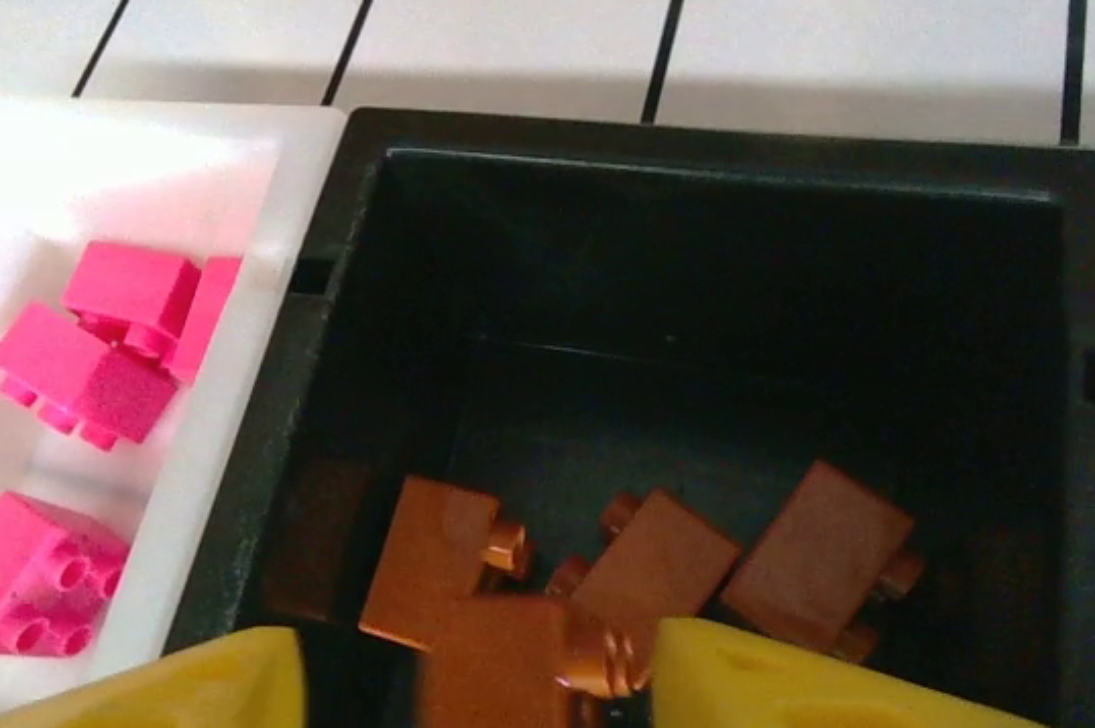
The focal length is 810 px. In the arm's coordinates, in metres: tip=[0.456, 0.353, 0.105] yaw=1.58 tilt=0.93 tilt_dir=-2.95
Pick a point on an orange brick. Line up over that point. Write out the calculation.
Orange brick: at (507, 708)
Spot straight below the gripper: (534, 691)
Offset right in the picture ≈ -0.004 m
Offset up in the picture ≈ -0.002 m
Picture right, in the arm's axes = (cos(yaw), sin(yaw)) = (cos(1.58), sin(1.58)) = (-0.009, 1.000)
Picture up, in the arm's axes = (-sin(yaw), cos(yaw)) = (-1.000, -0.009)
Move = offset right * picture right + offset up * picture up = -0.004 * (-0.009, 1.000) + (-0.002) * (-1.000, -0.009) = (0.002, -0.004) m
Goal = tip + move = (0.456, 0.353) + (0.002, -0.004) = (0.458, 0.349) m
Length of the move = sqrt(0.002^2 + (-0.004)^2) = 0.004 m
Lined up to begin with (within 0.02 m)? 0.004 < 0.02, so yes
